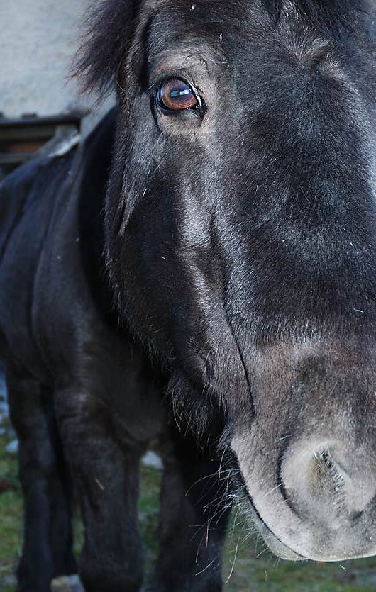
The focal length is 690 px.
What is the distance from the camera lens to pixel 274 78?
164cm

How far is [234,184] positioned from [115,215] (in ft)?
2.33

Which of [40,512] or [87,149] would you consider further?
[40,512]

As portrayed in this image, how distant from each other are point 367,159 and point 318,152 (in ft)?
0.47

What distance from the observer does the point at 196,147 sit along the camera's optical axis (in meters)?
1.77

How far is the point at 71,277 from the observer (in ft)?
9.35

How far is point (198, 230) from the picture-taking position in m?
1.76

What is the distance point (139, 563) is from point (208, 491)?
385mm

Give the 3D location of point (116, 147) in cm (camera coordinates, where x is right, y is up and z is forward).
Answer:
(-24, 50, 229)

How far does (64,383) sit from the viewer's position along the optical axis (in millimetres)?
2818

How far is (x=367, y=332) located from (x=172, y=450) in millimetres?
1601

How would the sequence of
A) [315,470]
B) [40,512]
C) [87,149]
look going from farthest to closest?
[40,512] → [87,149] → [315,470]

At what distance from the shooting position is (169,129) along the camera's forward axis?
1834mm

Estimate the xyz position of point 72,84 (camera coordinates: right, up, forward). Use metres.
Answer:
(-1.37, 2.52, 8.16)

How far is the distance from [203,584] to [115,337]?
3.19ft

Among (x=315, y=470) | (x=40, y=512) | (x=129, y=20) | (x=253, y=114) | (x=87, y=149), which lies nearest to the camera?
(x=315, y=470)

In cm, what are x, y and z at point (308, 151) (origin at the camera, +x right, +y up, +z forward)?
(27, 32, 152)

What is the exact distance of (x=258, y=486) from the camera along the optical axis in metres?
1.38

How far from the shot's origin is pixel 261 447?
1.39m

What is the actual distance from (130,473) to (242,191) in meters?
1.51

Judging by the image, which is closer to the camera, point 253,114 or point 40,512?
point 253,114

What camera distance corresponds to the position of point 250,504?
151cm

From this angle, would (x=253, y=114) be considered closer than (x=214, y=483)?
Yes
